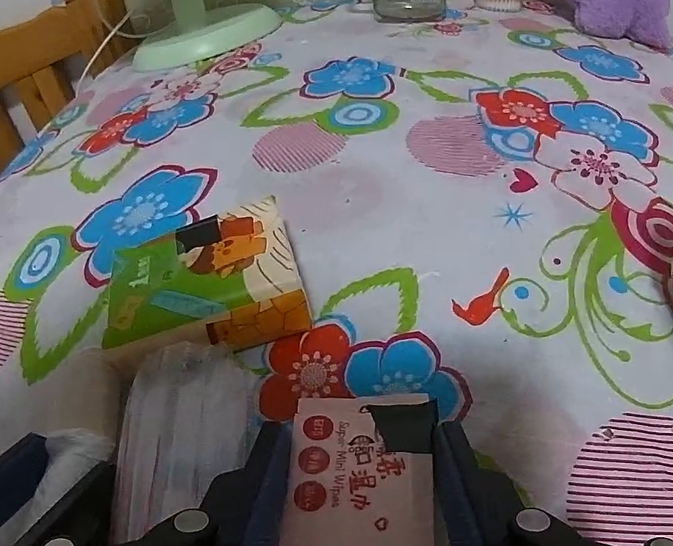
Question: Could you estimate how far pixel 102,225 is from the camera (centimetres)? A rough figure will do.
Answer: 23

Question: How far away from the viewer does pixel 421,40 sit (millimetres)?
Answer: 355

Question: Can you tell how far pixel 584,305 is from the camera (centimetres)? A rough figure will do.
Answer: 15

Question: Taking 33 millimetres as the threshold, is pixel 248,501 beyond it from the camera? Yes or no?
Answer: Yes.

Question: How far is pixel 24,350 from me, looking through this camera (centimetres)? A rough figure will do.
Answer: 17

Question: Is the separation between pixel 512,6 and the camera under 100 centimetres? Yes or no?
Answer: Yes.

